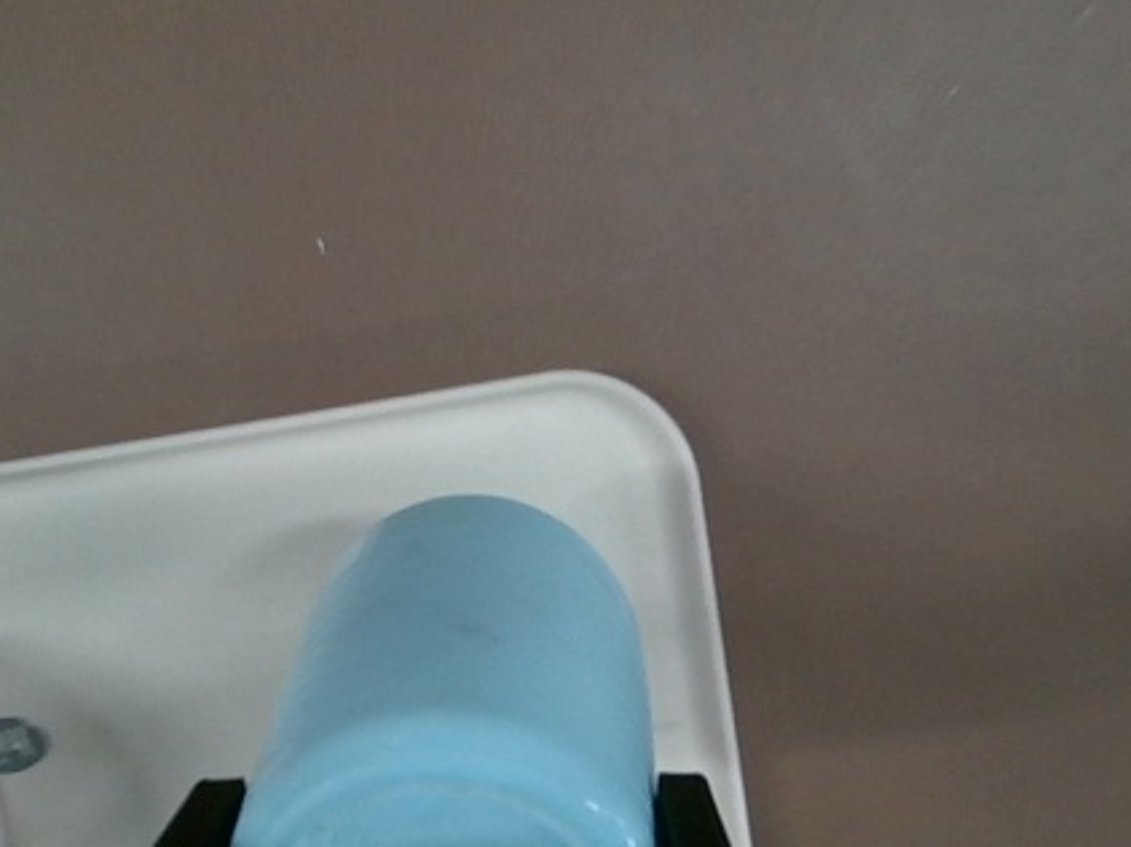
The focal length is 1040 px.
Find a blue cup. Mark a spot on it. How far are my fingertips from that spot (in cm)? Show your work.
Where the fingertips would meet: pixel (452, 822), depth ≈ 16.4 cm
Blue cup: pixel (448, 781), depth ≈ 12.3 cm
Ahead = object depth − fingertip depth = 12.3 − 16.4 = -4.1 cm
Right of the fingertips ≈ 0.2 cm
Down from the fingertips ≈ -2.1 cm
Distance = √(ahead² + right² + down²) = √((-4.1)² + 0.2² + (-2.1)²) = 4.6 cm
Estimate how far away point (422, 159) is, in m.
0.273
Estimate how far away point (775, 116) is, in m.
0.273
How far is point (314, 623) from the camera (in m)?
0.179
